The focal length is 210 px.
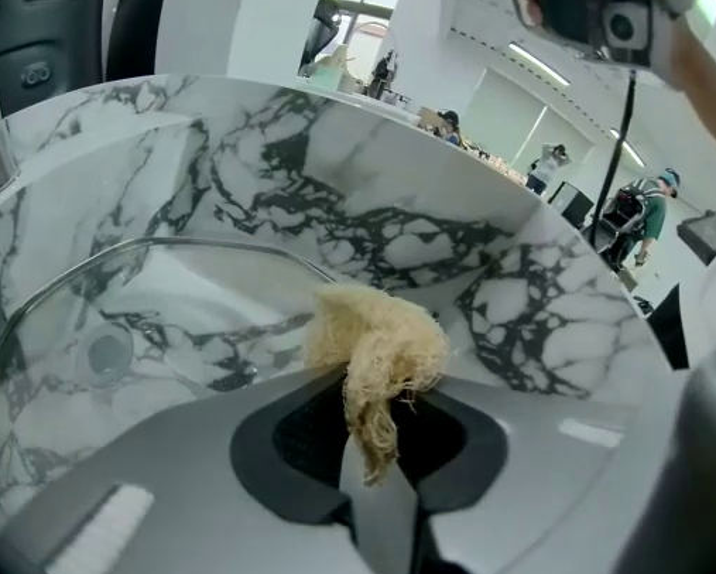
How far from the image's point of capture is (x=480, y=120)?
10.490 ft

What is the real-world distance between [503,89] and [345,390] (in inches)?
217.38

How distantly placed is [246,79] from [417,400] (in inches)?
10.03

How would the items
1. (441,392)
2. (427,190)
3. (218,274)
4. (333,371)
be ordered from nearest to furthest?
(441,392)
(333,371)
(427,190)
(218,274)

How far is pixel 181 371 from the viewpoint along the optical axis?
13.4cm

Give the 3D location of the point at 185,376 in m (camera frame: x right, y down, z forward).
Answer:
(-0.129, 0.071, 0.133)

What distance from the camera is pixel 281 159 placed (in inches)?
6.58

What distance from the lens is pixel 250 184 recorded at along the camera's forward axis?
19.4 cm

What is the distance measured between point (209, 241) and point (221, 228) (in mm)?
27

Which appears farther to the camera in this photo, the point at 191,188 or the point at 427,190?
the point at 191,188

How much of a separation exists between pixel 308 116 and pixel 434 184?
115 mm

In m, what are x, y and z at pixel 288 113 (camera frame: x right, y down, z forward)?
(-0.058, -0.140, 0.137)

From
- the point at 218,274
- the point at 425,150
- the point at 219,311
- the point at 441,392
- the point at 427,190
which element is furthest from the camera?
the point at 218,274

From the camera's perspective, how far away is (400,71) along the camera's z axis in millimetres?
3137

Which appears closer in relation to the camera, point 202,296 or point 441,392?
point 441,392

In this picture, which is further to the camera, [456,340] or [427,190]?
[456,340]

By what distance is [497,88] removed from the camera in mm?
2683

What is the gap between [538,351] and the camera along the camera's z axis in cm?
9.7

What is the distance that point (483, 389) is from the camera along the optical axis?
0.242 feet

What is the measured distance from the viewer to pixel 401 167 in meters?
0.146

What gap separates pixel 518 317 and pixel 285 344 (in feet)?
0.585

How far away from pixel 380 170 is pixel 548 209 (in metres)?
0.134

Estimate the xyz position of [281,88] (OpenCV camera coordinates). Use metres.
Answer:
(-0.063, -0.156, 0.122)
